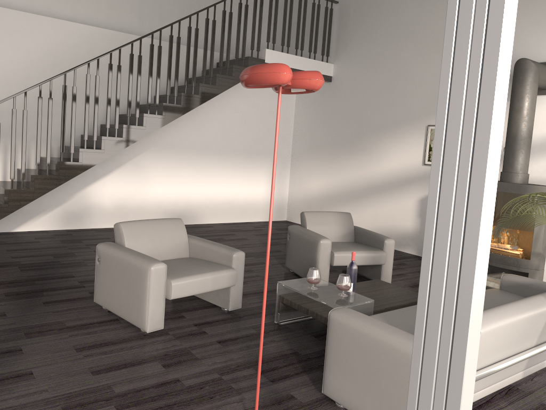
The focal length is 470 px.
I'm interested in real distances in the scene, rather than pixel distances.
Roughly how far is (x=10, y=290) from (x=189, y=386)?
91.5 inches

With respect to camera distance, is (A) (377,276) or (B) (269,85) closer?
(B) (269,85)

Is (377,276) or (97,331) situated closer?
(97,331)

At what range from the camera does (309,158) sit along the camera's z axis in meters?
8.97

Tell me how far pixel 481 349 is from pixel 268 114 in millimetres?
7149

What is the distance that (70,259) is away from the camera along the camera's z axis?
5354 mm

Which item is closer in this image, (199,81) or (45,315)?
(45,315)

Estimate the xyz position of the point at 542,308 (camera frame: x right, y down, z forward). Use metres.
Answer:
(1.43, 0.64, 2.51)

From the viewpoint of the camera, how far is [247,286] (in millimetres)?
4836

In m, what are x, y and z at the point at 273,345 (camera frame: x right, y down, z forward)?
(0.00, 1.15, 3.43)

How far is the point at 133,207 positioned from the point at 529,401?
6.12 m

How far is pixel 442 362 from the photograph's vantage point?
47.2 inches

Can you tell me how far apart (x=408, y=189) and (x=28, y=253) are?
205 inches

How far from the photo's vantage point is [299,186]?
9180 mm

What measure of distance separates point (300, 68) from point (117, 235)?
506 cm

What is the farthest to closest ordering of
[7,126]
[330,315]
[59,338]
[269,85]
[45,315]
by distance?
[7,126], [45,315], [59,338], [330,315], [269,85]

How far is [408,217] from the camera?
23.4 ft

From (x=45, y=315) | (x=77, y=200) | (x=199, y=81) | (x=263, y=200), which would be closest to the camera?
(x=45, y=315)

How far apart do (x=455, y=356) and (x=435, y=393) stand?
124mm

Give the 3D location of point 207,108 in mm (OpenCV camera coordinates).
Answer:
(-1140, -1358, 8177)

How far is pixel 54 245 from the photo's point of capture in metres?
5.98

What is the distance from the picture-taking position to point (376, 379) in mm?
2405

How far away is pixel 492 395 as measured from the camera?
115 inches
